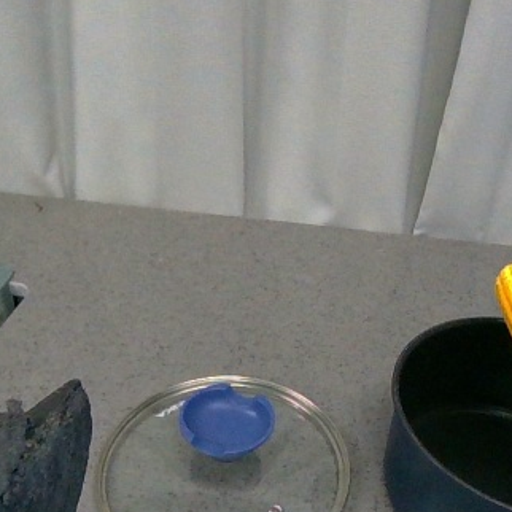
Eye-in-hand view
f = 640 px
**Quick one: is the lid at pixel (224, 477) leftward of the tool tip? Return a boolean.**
true

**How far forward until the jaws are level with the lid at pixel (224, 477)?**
227 mm

